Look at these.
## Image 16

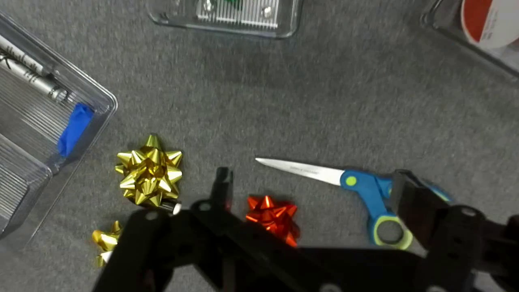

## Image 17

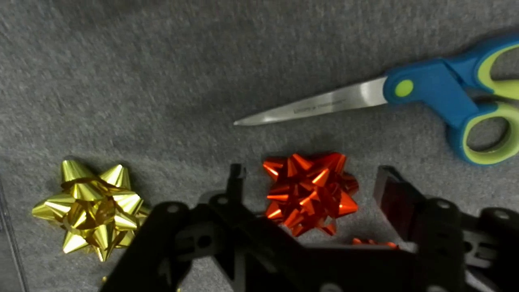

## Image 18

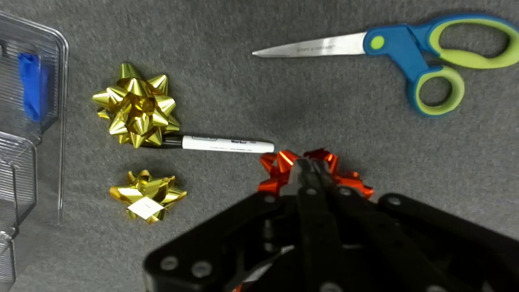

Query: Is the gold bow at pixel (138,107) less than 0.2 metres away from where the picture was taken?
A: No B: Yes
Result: A
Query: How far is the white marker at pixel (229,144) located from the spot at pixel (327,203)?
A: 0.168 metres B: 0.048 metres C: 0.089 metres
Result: A
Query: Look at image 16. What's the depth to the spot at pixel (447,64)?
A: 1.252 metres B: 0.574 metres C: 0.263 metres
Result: C
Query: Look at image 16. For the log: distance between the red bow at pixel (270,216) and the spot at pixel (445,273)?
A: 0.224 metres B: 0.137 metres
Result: A
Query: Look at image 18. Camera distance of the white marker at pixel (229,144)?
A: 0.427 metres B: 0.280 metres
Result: B
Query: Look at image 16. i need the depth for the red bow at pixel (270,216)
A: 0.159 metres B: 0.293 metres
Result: B
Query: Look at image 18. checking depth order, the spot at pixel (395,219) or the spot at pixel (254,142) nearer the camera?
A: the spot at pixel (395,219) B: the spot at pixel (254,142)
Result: A
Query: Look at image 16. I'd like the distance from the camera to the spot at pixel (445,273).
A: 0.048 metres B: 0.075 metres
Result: B
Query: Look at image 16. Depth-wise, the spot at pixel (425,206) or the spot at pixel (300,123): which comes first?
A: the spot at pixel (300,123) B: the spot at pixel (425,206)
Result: B
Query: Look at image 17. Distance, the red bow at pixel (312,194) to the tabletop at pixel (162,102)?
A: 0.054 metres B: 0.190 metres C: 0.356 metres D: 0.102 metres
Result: D
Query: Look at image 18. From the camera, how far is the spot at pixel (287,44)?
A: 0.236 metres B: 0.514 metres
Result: A
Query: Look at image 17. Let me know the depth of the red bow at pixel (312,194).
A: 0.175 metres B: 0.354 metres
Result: A
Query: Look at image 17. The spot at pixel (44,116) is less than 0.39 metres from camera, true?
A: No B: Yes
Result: B
